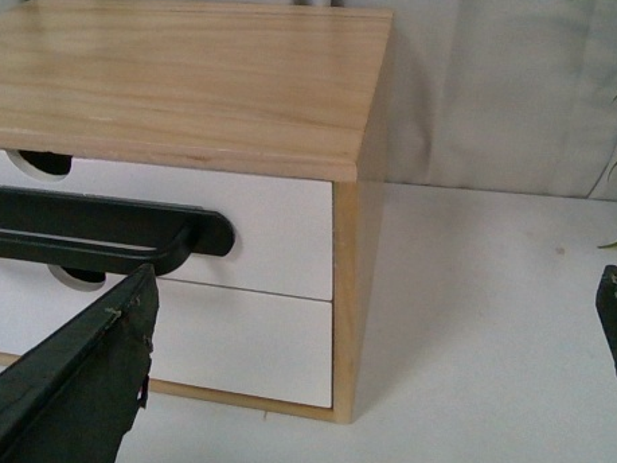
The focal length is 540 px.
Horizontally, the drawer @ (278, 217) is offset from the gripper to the left.
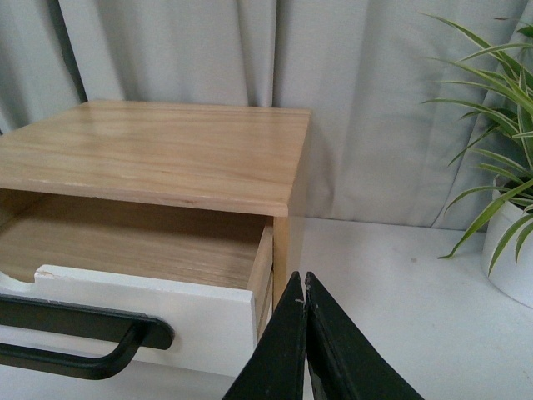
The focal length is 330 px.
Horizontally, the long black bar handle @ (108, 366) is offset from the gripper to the left.
